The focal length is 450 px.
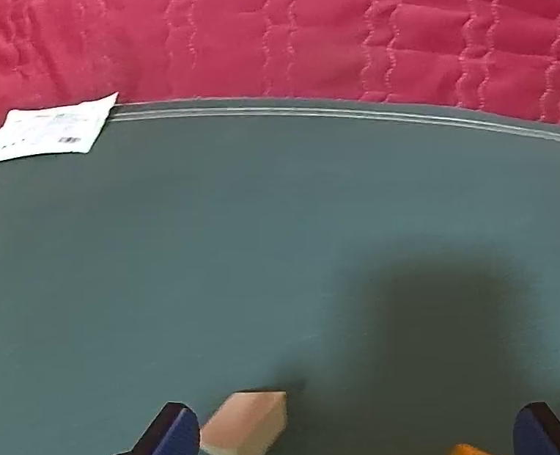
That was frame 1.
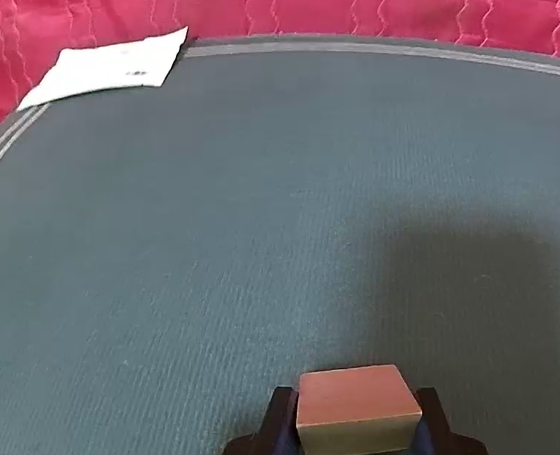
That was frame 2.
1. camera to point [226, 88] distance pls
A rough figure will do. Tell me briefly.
322 mm from the camera.
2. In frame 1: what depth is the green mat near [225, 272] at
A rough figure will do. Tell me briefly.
About 254 mm from the camera.
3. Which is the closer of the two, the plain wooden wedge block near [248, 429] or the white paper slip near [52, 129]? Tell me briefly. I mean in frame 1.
The plain wooden wedge block sits closer.
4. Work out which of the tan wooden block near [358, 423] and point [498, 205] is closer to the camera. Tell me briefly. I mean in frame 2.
That would be the tan wooden block near [358, 423].
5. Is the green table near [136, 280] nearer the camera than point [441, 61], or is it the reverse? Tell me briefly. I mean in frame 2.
It's the green table near [136, 280].
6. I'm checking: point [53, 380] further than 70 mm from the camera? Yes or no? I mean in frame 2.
yes
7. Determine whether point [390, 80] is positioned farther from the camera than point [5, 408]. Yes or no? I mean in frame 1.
yes
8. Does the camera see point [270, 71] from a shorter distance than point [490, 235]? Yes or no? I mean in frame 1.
no
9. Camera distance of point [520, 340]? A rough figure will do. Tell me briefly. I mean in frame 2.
I'd estimate 147 mm.
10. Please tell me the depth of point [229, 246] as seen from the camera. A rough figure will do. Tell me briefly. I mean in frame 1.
About 270 mm.
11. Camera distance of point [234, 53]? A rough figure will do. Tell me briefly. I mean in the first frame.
Roughly 436 mm from the viewpoint.
